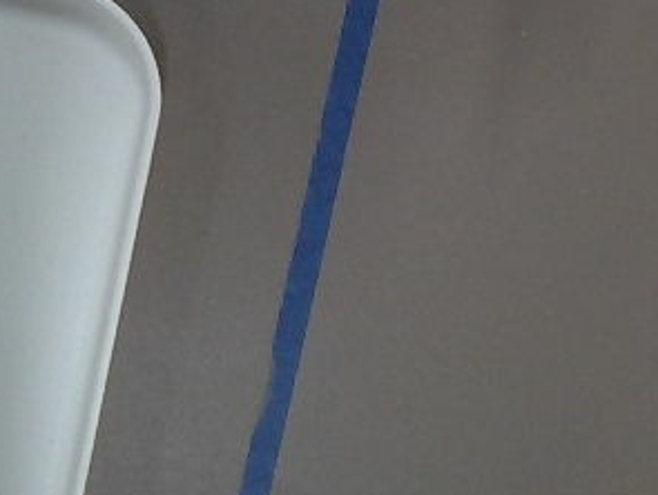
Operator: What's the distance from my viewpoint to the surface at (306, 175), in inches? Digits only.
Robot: 13.1
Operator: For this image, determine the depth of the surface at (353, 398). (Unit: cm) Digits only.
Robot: 34.8
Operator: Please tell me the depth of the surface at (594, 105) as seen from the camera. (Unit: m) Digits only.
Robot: 0.340
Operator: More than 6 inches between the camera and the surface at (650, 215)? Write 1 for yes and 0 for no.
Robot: 1
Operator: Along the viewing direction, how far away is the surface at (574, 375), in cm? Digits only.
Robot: 35.7
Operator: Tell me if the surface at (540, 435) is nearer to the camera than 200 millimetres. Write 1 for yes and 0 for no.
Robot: 0
